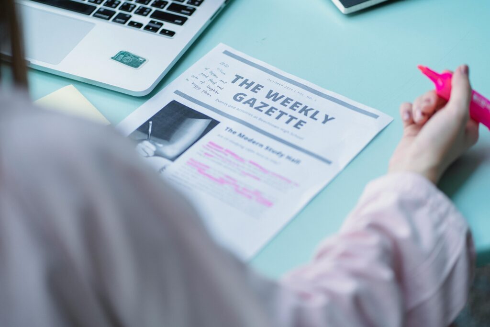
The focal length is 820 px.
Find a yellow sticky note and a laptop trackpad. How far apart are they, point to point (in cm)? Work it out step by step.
Yellow sticky note: pixel (72, 105), depth ≈ 80.9 cm
Laptop trackpad: pixel (50, 34), depth ≈ 88.3 cm
Offset across the image ≈ 9.0 cm
Depth offset = 88.3 - 80.9 = 7.4 cm
Total distance = sqrt(offset across the image^2 + depth offset^2) = sqrt(9.0^2 + 7.4^2) = 11.7 cm
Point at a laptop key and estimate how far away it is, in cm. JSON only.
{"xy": [168, 17], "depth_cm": 88.4}
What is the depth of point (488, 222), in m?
0.689
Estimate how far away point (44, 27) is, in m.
0.889
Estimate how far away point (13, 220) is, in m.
0.495
